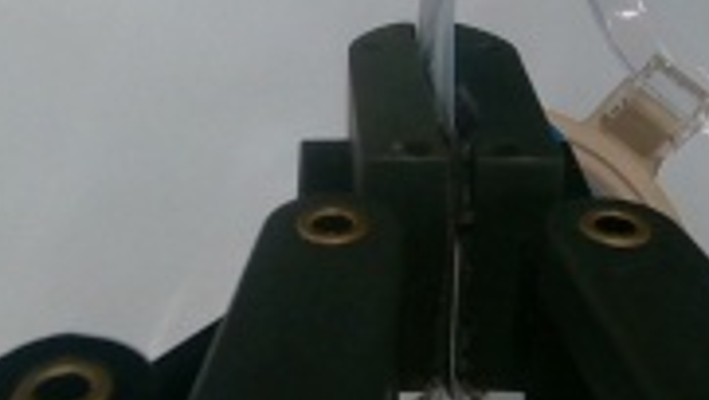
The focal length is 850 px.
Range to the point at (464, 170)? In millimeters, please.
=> 91 millimeters.
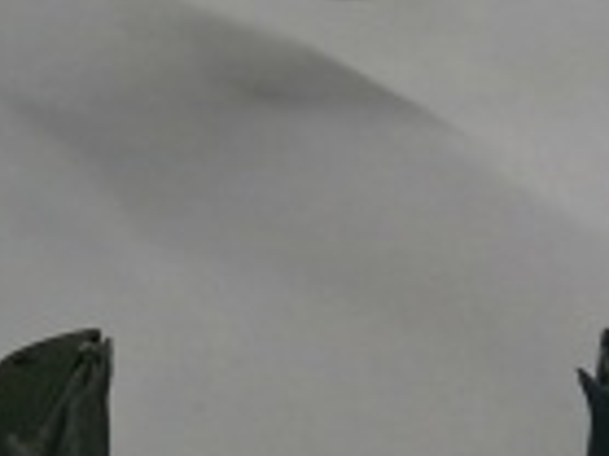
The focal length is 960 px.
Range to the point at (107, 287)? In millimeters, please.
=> 168 millimeters.
